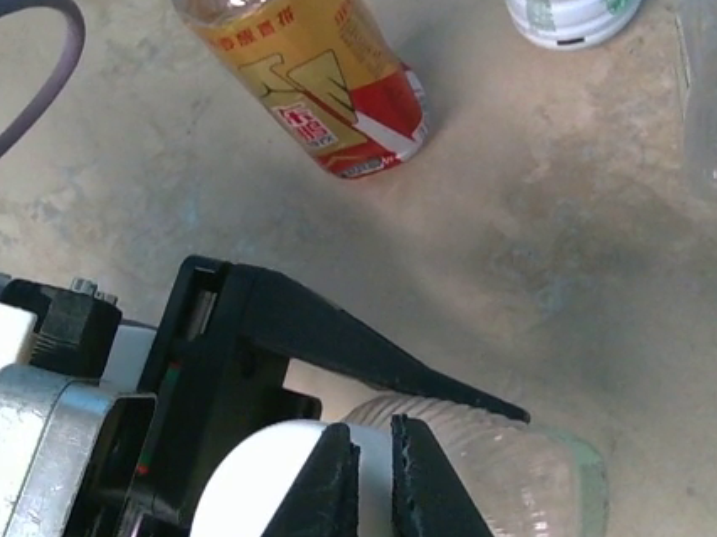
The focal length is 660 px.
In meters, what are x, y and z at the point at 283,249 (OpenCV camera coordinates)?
(-0.042, -0.011, 0.369)

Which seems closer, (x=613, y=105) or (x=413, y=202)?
(x=613, y=105)

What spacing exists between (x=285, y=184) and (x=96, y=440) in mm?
274

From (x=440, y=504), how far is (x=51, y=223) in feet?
1.476

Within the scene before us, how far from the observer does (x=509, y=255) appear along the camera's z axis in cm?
31.4

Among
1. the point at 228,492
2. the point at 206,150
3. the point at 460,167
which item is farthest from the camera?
the point at 206,150

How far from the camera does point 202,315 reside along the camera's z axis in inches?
7.52

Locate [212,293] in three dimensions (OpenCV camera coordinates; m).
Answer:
(-0.042, 0.007, 0.193)

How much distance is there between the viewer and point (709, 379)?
26.4 cm

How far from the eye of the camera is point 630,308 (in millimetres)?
284

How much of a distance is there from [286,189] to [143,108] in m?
0.144

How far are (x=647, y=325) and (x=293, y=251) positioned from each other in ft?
0.602

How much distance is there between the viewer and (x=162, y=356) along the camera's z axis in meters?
0.183

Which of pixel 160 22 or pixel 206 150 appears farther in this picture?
pixel 160 22

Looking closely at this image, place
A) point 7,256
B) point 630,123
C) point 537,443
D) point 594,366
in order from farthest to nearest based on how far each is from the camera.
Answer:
1. point 7,256
2. point 630,123
3. point 594,366
4. point 537,443

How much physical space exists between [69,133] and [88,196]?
0.062m

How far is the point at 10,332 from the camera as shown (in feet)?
0.430

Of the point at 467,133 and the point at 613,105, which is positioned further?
the point at 467,133

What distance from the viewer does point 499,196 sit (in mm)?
324

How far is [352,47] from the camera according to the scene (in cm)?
26.9

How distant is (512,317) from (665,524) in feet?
0.335

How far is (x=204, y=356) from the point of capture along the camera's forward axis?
0.180 metres

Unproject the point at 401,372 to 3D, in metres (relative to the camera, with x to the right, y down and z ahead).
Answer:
(0.011, 0.027, 0.175)
